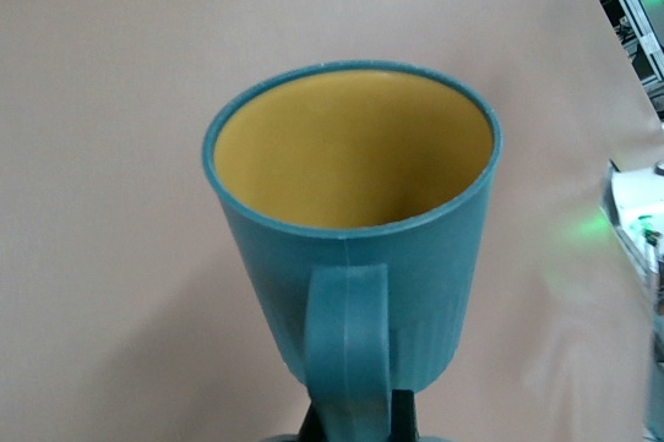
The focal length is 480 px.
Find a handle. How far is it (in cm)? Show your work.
Pixel: (347, 329)
Edges: (305, 370), (388, 368)
Size in the image = sqrt((388 - 305)^2 + (370 - 368)^2) = 83 px
Actual size: about 1.7 cm
Depth = focal length * actual size / size in the image = 480 * 1.7 / 83 = 9.8 cm
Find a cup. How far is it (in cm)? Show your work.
Pixel: (349, 169)
Edges: (317, 65), (443, 369)
Size in the image = sqrt((443 - 317)^2 + (369 - 65)^2) = 329 px
Actual size: about 10.8 cm
Depth = focal length * actual size / size in the image = 480 * 10.8 / 329 = 15.8 cm
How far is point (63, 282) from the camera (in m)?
0.288
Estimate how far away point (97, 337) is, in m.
0.293
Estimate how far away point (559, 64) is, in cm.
100.9
